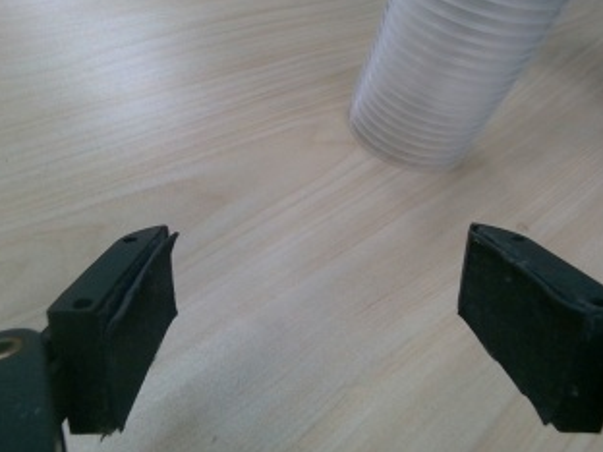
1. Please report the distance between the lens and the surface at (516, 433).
Looks like 15.2 cm.
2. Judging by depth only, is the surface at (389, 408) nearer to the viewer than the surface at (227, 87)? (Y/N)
Y
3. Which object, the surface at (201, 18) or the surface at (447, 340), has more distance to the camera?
The surface at (201, 18), I'd say.
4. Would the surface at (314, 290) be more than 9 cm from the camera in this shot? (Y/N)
Y
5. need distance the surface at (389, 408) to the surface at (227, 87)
It's about 18.3 cm.
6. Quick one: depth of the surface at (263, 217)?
It's 18.6 cm away.
